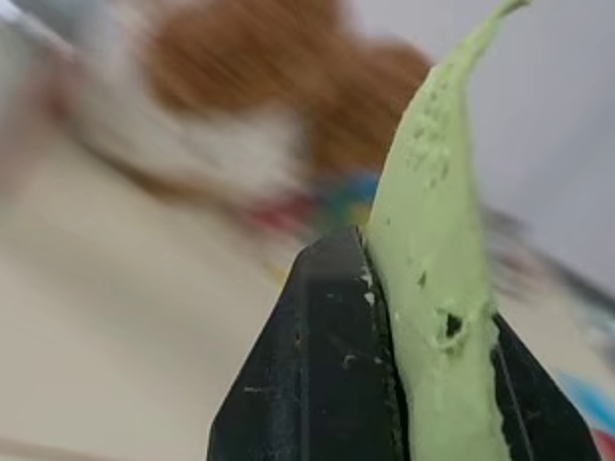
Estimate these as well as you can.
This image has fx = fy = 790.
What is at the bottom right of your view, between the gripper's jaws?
It is a soft-looking, pale green, putty-like material that tapers to a thin, curled tip and has small holes in it.
What is the distance between the camera and the spot at (x=560, y=410)? (in mm) Roughly is fine.
Estimated at 66 millimeters.
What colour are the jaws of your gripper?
They are black.
Estimate how far the spot at (x=560, y=410) lies from the spot at (x=414, y=362) in the physical scene. (in mm) Roughly is fine.
Just about 13 millimeters.
dist the spot at pixel (x=452, y=310) to the spot at (x=556, y=420)? (in mm) Roughly is fine.
roughly 12 millimeters
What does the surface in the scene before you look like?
It is a plain, pale cream or beige surface, blurred in the view.
How much is the distance from the spot at (x=176, y=159) to the spot at (x=446, y=402)? (in mm) Roughly is fine.
roughly 370 millimeters
